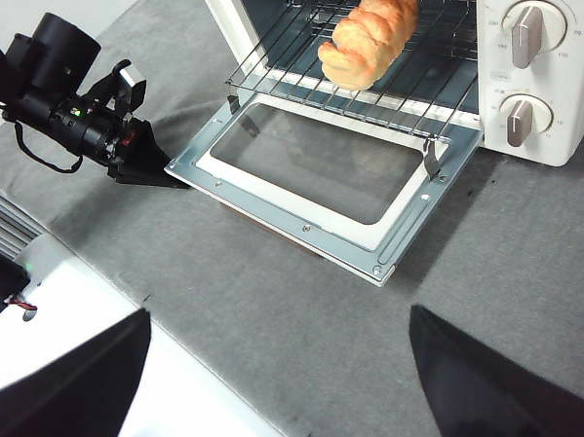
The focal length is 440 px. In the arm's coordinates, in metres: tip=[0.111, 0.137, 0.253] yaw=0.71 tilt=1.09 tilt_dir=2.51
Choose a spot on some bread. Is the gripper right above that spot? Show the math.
Bread: pixel (369, 37)
Spot straight below the gripper: below the picture
Error right in the picture ≈ 0.037 m
Error up in the picture ≈ 0.296 m
Picture right, in the arm's axes = (cos(yaw), sin(yaw)) = (cos(0.71), sin(0.71)) = (0.758, 0.652)
Picture up, in the arm's axes = (-sin(yaw), cos(yaw)) = (-0.652, 0.758)
Move = error right × picture right + error up × picture up = 0.037 × (0.758, 0.652) + 0.296 × (-0.652, 0.758) = (-0.165, 0.248) m
Target = tip + move = (0.111, 0.137) + (-0.165, 0.248) = (-0.054, 0.385) m
Length of the move = √((-0.165)² + 0.248²) = 0.298 m
Lined up (within 0.02 m)? 0.298 ≥ 0.02, so no
